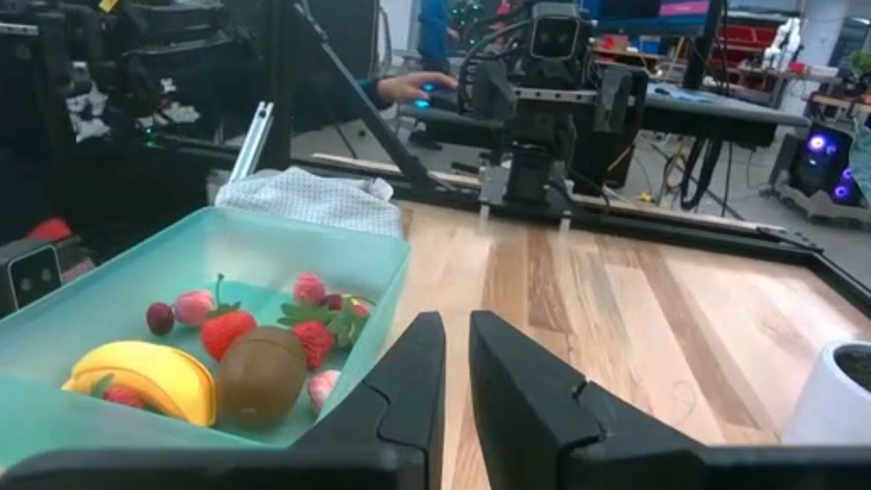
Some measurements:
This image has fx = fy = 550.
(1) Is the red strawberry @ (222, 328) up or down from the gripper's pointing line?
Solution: down
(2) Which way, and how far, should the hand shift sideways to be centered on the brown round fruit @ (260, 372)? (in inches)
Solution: left: 3.7
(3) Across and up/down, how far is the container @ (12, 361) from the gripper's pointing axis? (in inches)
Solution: left: 8.8 / down: 4.4
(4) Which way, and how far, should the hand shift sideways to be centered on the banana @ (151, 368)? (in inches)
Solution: left: 6.3
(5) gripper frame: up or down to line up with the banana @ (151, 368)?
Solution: down
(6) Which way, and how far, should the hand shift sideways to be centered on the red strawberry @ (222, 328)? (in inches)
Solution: left: 5.2
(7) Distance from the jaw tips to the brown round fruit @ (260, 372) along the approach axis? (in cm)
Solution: 17.4
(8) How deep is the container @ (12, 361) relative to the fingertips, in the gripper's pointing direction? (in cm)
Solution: 15.6
